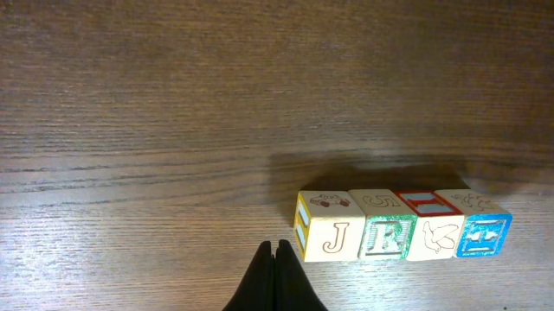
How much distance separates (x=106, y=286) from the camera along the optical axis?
0.177m

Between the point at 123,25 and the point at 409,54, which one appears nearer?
the point at 123,25

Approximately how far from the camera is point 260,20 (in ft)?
0.445

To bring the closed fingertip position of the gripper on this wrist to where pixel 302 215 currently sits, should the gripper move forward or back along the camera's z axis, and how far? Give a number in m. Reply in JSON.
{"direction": "forward", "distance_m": 0.065}

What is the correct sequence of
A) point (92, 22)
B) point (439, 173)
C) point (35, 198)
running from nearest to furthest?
point (92, 22) < point (35, 198) < point (439, 173)

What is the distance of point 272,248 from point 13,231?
14.7cm

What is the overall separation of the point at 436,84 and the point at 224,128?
0.122 metres

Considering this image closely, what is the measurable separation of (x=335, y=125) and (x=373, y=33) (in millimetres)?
52

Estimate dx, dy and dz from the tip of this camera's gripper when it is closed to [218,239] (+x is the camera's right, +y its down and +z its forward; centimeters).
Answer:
(-3.6, 1.9, 8.0)

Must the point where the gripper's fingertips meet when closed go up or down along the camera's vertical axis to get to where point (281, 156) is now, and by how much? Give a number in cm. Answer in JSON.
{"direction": "up", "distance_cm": 3.3}

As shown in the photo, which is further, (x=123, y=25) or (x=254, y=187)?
(x=254, y=187)

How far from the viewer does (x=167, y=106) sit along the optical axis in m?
0.144

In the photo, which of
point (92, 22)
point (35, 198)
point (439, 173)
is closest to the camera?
point (92, 22)

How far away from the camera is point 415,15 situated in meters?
0.145

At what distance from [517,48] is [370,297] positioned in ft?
0.620

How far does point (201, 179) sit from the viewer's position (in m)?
0.160

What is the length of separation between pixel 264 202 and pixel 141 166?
0.237 ft

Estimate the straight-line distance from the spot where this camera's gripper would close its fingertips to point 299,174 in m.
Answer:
0.077

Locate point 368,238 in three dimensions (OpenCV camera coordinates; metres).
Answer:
(0.049, 0.044, 0.152)

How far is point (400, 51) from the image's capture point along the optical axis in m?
0.150

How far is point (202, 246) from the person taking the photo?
0.176m

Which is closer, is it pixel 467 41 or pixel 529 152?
pixel 467 41

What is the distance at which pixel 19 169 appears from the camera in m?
0.145

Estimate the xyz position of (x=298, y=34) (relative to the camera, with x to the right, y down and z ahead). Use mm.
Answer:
(10, -61, 140)

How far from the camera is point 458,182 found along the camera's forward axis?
0.608 ft

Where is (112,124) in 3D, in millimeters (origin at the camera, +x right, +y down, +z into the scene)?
(-85, -16, 143)

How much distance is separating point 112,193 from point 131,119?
0.044m
